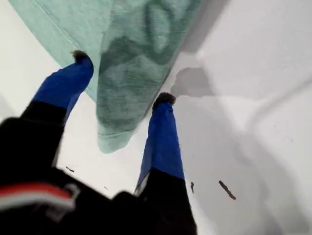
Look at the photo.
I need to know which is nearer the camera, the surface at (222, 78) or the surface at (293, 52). The surface at (293, 52).
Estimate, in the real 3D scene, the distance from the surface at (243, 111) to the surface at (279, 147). 1.1 in.
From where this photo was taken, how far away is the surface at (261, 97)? 4.9 in.
